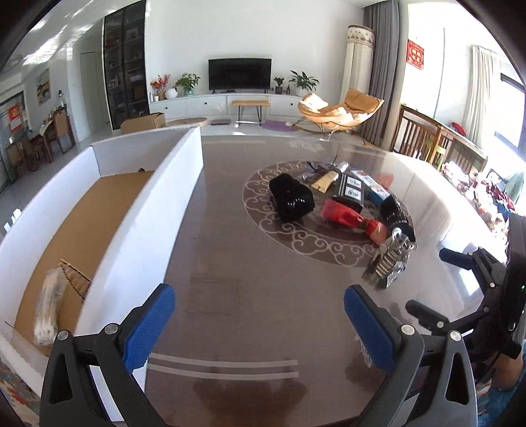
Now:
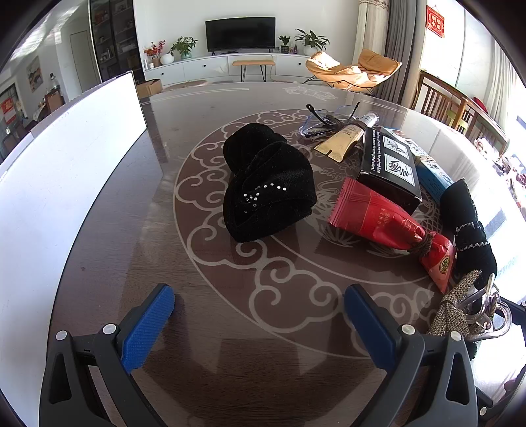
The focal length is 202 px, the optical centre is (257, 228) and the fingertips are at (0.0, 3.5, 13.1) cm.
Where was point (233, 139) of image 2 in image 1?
[273, 180]
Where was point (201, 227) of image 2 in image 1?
[264, 219]
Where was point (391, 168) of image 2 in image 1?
[348, 193]
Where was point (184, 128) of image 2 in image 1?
[234, 171]
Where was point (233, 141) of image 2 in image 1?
[275, 182]
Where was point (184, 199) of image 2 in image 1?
[251, 208]
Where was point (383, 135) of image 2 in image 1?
[348, 176]
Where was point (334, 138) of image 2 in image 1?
[321, 179]
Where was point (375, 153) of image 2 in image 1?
[341, 186]
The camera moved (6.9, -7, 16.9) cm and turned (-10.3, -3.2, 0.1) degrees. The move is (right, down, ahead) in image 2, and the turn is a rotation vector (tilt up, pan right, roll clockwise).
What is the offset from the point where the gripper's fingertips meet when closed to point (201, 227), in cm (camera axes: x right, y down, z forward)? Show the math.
In image 1: (264, 219)
Lens distortion: small
Corrected for the turn = (264, 219) rotated by (10.3, 3.2, -0.1) degrees = (276, 182)
Shift in x = 276 - 201 = 75 px
Pixels from centre = 276 - 257 = 19 px
Depth = (focal length × move right - pixels from centre × move ahead) / shift = (202 × 6.9 - 19 × 16.9) / 75 = (1393.8 - 321.1) / 75 = 1072.7 / 75 = 14.3 cm
Right of the camera = (x - centre x) × depth / focal length = (201 - 257) × 14.3 / 202 = -4.0 cm
Down from the camera = (y - centre y) × depth / focal length = (227 - 228) × 14.3 / 202 = -0.1 cm
From the fingertips = (right, down, depth) - fingertips = (-4.0, -0.1, 14.3) - (0.0, 3.5, 13.1) = (-4.0, -3.6, 1.2) cm
Is that point where the fingertips would close? no
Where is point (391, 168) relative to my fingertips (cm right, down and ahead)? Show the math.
In image 1: (348, 193)
Lens distortion: too large to triangulate
Depth ≈ 14.0 cm
Right of the camera ≈ 11.4 cm
Down from the camera ≈ -5.1 cm
From the fingertips = (right, down, depth) - fingertips = (11.4, -5.1, 14.0) - (0.0, 3.5, 13.1) = (11.4, -8.6, 0.9) cm
Is that point where the fingertips would close? no
